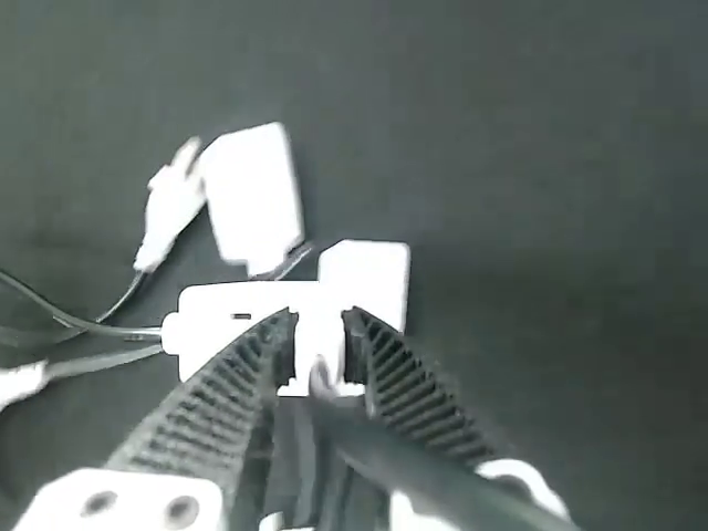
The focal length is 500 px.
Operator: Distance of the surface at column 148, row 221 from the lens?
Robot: Roughly 22.7 cm.
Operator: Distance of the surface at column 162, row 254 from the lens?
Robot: Roughly 21.8 cm.
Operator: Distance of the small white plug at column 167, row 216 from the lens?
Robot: Roughly 21.4 cm.
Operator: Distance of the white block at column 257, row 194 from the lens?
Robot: Roughly 20.9 cm.
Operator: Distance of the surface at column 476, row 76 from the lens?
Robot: Roughly 22.8 cm.
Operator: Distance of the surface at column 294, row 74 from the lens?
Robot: Roughly 23.4 cm.
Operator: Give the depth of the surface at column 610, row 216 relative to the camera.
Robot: Roughly 21.3 cm.
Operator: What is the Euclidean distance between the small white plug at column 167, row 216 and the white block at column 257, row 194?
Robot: Roughly 4.0 cm.
